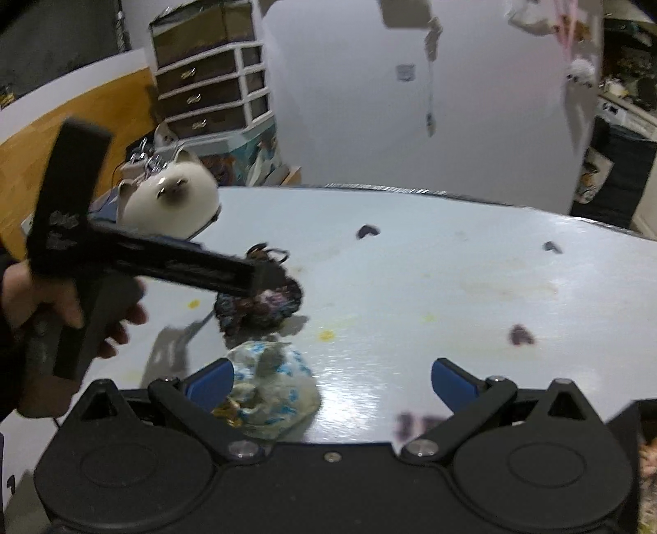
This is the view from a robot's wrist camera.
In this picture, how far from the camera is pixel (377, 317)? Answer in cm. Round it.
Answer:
About 29 cm.
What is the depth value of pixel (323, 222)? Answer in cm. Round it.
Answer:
About 41 cm.
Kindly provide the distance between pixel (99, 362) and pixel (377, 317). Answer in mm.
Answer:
About 325 mm.
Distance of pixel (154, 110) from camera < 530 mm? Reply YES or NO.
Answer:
NO.
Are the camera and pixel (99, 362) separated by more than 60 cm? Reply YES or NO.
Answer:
NO.
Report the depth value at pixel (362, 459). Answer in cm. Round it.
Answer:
About 5 cm.
